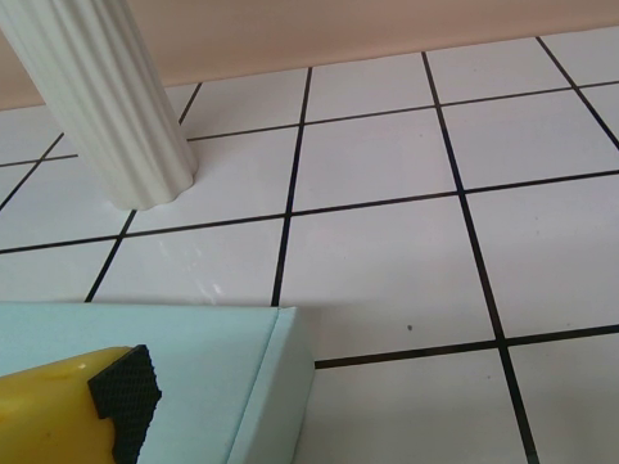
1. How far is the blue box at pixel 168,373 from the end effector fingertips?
I estimate 109 mm.
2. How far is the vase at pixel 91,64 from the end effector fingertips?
I estimate 240 mm.
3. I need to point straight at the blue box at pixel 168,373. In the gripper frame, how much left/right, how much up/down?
Shift 74 mm left and 58 mm down.
